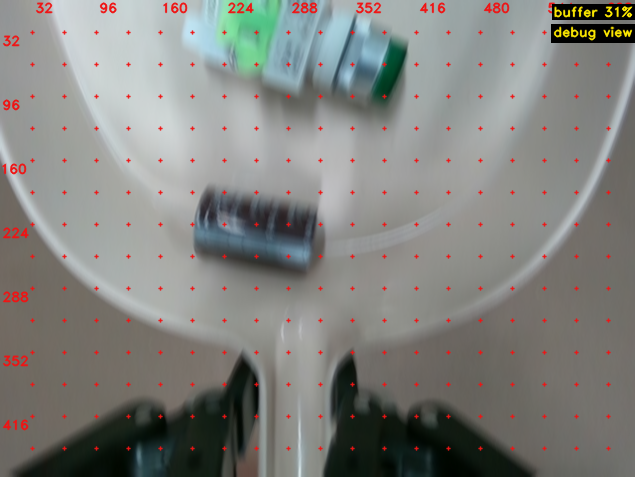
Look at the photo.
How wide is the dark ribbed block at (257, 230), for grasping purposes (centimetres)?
3.0 cm.

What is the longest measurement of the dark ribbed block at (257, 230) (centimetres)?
5.4 cm.

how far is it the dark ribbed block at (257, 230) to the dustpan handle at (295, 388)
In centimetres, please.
7.5 cm.

